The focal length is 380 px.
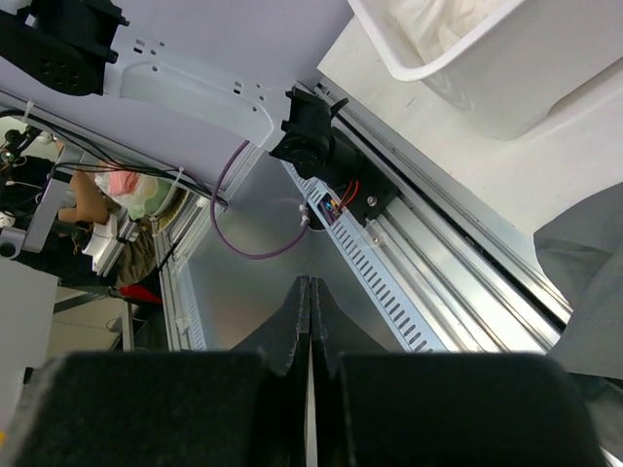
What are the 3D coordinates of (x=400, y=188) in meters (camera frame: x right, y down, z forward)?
(0.112, -0.065, 0.501)

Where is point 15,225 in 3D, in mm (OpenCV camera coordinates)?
(-535, -22, 671)

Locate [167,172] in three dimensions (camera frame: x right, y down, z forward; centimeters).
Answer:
(-30.1, -13.2, 77.4)

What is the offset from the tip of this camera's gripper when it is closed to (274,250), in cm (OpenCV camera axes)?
(-6.8, 0.3, 50.5)

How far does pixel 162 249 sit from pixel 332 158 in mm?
688

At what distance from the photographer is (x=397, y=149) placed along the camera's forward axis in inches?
20.77

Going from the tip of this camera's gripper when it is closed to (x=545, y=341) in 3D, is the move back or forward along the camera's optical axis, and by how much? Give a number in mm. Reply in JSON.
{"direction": "forward", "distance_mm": 180}

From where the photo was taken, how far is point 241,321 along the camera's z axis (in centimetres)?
66.0

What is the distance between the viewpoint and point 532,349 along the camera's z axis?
334 mm

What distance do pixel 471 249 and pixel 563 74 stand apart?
180 millimetres

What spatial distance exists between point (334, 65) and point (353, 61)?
0.171 ft

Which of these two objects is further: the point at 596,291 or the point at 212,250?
the point at 212,250

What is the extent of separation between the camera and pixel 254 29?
688 millimetres

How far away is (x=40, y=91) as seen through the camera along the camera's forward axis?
0.617 metres

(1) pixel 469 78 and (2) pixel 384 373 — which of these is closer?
(2) pixel 384 373

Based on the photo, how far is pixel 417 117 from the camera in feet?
1.702

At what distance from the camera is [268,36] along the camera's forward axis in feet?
2.312

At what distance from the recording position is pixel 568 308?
12.85 inches

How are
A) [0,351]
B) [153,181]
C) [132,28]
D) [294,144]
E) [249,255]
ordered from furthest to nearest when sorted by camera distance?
[0,351] > [153,181] > [249,255] > [294,144] > [132,28]

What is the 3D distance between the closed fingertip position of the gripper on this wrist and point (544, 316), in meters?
0.282

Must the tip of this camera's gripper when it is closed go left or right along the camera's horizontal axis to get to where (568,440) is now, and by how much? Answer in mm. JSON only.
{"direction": "right", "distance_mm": 22}

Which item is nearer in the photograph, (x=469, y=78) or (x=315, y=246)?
(x=469, y=78)

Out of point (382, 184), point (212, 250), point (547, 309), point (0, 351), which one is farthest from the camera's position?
point (0, 351)

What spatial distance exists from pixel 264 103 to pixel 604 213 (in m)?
0.341

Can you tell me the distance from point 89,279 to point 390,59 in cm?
135.1

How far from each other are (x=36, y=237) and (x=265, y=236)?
16.33 inches

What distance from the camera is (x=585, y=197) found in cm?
34.2
